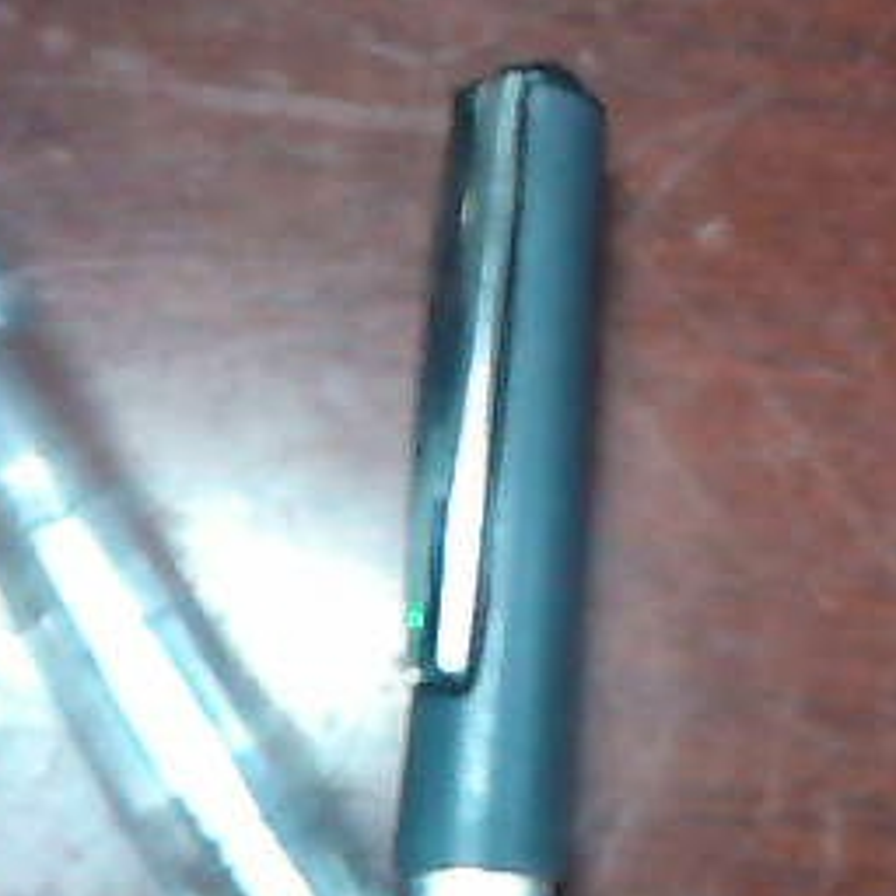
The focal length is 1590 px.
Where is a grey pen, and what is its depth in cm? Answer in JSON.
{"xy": [502, 477], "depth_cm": 10.6}
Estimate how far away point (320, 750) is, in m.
0.113
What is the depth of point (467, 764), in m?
0.102
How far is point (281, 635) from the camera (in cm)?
11.5
